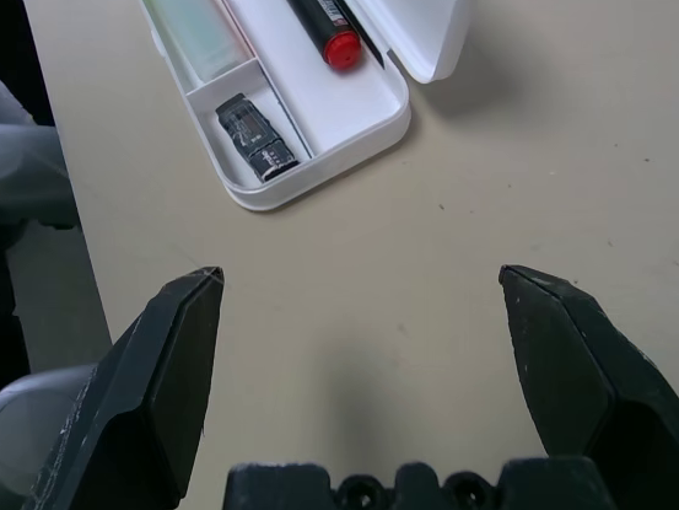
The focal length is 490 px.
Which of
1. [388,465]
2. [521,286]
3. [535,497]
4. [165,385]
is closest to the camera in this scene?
[535,497]

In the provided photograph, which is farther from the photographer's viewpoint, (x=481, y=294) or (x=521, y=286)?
(x=481, y=294)

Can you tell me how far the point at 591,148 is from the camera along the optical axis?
0.626 feet

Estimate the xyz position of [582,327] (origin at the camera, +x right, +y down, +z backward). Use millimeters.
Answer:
(45, 13, -90)

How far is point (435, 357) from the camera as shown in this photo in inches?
6.78

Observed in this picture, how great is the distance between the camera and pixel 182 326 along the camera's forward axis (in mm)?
92

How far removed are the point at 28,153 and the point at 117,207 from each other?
0.874 ft

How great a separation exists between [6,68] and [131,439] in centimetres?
102.2

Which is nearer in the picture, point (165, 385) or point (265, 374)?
point (165, 385)

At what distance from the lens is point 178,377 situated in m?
0.089

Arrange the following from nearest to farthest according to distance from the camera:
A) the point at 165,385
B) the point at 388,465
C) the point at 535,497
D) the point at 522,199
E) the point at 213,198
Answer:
the point at 535,497, the point at 165,385, the point at 388,465, the point at 522,199, the point at 213,198

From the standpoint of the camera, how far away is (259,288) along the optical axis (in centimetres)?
19.2

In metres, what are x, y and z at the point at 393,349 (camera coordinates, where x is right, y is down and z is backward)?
(0.019, 0.034, -0.175)

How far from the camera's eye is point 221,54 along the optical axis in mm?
231

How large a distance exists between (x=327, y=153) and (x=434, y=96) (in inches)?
2.30

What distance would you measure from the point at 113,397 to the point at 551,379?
8.1cm

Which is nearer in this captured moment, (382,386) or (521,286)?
(521,286)

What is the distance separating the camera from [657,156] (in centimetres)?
18.3

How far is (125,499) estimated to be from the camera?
0.075 m

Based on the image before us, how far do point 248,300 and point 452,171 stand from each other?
0.097 meters

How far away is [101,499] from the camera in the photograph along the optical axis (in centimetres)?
6.9

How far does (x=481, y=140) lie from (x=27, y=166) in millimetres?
385

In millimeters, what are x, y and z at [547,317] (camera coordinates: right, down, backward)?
(42, 13, -99)
